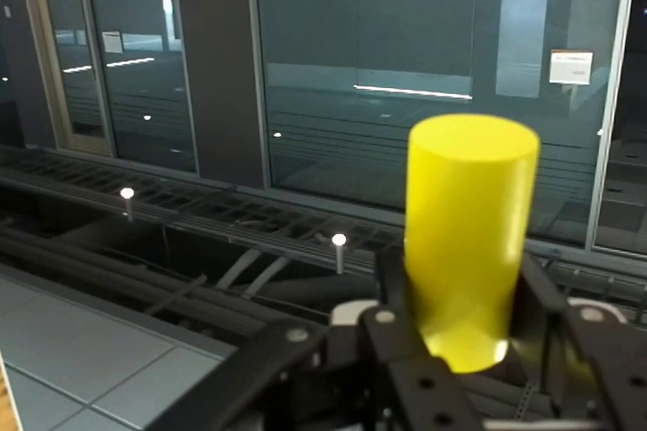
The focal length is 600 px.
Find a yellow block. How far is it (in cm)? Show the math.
Position in the image: (473, 200)
Edges: (403, 238), (522, 249)
Size in the image = sqrt((522 - 403)**2 + (249 - 238)**2) = 120 px
Actual size ~ 2.8 cm
Distance from the camera = focal length * actual size / size in the image = 600 * 2.8 / 120 = 14.0 cm
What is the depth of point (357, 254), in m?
3.810
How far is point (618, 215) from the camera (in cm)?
374.5
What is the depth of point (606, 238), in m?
3.631
